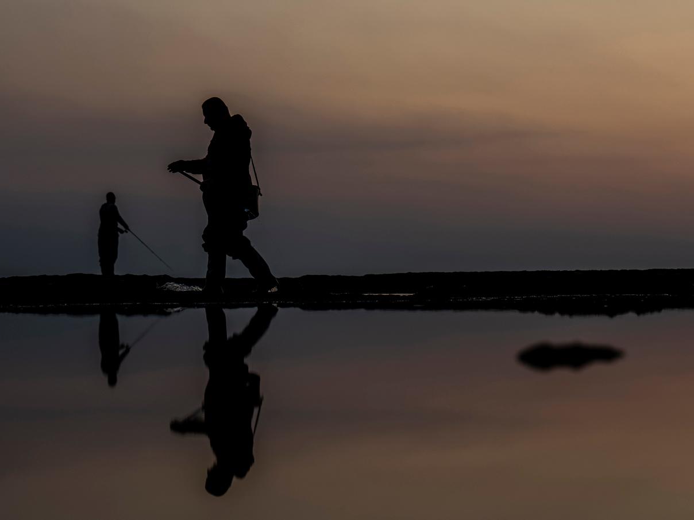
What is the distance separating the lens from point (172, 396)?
7.19 m

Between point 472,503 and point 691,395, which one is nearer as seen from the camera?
point 472,503

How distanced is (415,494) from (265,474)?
25.6 inches

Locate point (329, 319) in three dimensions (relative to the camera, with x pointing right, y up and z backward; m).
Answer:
(-0.18, -0.61, -13.69)

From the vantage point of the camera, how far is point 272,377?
26.2 feet

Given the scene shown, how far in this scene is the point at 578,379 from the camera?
25.5 feet

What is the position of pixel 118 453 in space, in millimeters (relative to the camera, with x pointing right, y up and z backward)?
(-896, -761, -5324)

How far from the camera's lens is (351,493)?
4422mm

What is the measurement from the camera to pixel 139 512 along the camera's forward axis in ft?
13.6

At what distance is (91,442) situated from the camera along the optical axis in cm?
564

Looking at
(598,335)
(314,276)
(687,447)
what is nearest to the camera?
(687,447)

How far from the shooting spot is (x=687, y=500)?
4.22 m

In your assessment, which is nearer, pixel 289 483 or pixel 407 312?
pixel 289 483

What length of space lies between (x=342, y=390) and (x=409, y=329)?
4684 millimetres

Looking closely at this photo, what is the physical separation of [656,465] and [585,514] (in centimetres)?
92

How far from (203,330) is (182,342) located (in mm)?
1243

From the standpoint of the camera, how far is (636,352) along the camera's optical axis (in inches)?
376

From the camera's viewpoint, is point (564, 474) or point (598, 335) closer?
point (564, 474)

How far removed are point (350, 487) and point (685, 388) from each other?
11.3 feet

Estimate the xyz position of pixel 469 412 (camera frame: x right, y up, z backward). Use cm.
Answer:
(58, -72, -640)

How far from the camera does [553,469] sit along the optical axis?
187 inches

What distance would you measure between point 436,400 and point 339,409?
57 cm

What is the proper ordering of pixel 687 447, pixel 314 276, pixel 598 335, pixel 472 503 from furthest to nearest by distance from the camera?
pixel 314 276, pixel 598 335, pixel 687 447, pixel 472 503
